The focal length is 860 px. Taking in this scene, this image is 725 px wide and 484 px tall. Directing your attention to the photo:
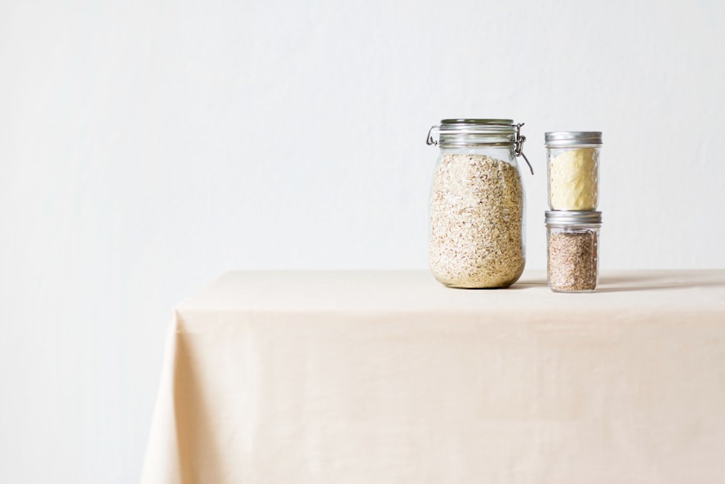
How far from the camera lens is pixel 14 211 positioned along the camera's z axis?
2.10 metres

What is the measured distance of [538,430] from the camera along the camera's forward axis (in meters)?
1.04

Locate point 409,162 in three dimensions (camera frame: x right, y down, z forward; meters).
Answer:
(0.11, -0.19, 2.05)

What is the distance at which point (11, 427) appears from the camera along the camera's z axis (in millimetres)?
2102

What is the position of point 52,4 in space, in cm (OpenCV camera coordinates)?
(-75, -57, 207)

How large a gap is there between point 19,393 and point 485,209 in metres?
1.43

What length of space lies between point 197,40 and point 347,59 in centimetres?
36

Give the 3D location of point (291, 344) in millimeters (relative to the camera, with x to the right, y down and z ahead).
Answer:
(-88, 126, 1056)

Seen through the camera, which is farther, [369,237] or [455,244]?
[369,237]

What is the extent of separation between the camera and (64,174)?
2.09 m

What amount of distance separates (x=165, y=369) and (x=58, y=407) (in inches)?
46.9

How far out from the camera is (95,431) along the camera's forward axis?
2101 mm

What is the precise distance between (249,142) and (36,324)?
692 mm

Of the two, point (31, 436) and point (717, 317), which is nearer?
point (717, 317)

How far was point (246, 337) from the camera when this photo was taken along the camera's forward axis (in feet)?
3.47

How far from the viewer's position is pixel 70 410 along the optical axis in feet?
6.90

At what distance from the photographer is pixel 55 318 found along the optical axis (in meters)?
2.10

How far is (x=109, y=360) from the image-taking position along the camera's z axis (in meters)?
2.10

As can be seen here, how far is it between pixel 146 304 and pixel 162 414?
1.10 meters

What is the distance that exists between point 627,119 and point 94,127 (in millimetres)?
1271

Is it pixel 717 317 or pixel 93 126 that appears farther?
pixel 93 126
